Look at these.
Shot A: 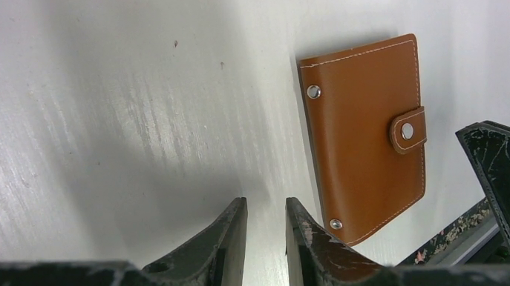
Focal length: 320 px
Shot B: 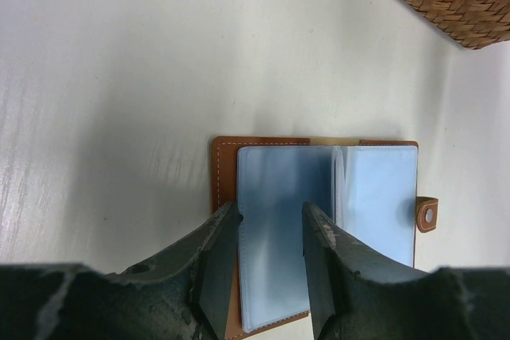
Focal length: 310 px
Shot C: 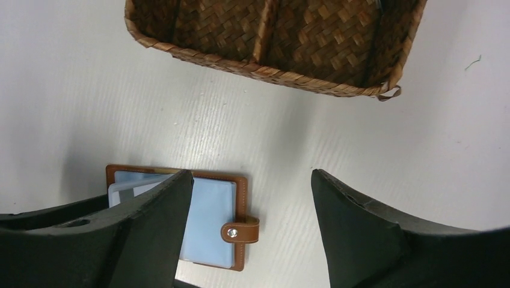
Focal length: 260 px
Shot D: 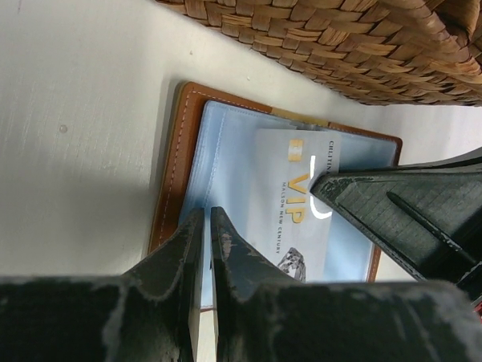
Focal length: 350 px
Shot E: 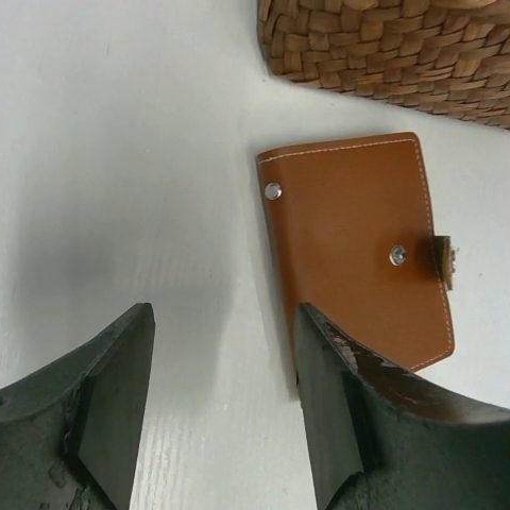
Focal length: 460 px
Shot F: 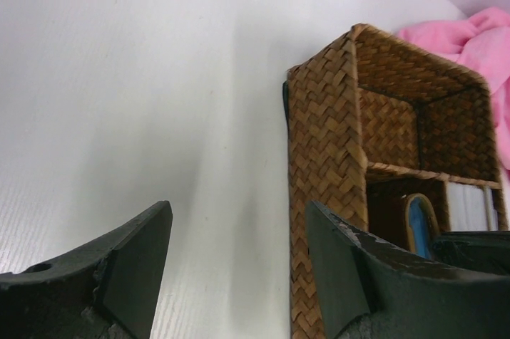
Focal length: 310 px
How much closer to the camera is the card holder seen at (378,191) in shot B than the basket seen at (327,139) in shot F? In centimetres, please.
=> 3.1
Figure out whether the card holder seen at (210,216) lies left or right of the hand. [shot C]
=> left
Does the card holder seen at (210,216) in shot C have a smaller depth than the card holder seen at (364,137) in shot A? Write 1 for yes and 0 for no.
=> 0
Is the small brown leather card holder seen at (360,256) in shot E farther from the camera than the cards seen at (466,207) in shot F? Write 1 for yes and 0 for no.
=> 0
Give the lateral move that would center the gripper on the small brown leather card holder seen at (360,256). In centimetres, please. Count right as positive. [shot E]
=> 5.6
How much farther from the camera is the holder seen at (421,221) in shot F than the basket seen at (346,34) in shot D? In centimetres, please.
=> 7.6
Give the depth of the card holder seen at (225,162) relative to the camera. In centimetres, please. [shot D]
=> 15.6
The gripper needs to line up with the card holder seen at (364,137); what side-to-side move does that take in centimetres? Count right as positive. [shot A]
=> 5.4
